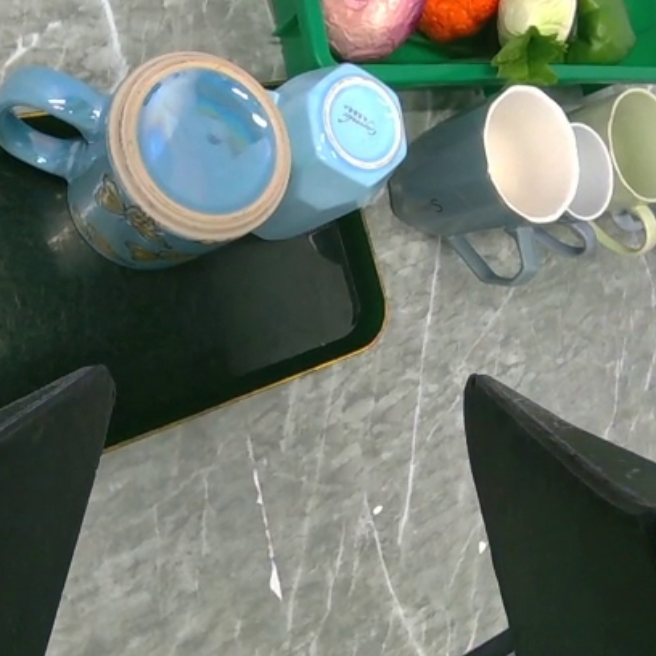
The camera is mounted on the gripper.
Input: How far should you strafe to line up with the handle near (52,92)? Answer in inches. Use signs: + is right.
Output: -4.1
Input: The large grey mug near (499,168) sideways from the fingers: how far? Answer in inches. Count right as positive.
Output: 4.8
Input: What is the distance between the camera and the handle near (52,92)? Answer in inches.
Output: 10.4
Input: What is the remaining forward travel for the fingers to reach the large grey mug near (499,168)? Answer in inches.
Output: 9.3
